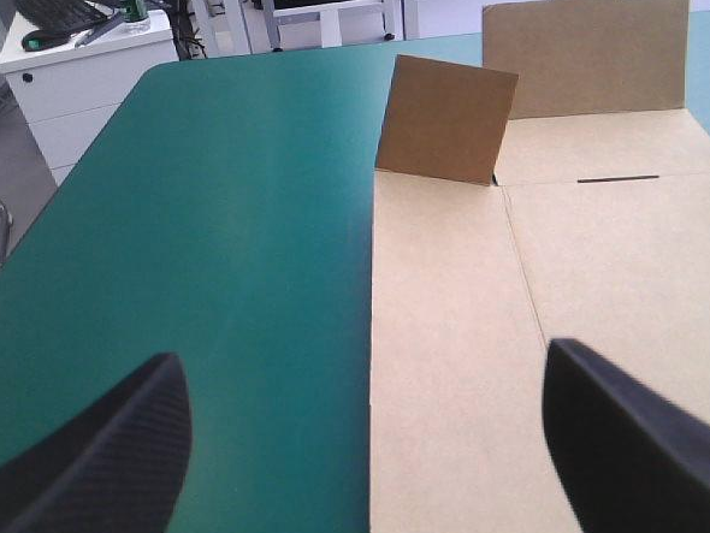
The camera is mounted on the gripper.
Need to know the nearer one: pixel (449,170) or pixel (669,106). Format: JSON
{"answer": "pixel (449,170)"}
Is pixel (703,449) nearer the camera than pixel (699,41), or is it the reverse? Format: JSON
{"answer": "pixel (703,449)"}
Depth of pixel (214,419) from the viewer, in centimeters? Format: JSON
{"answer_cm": 32.8}
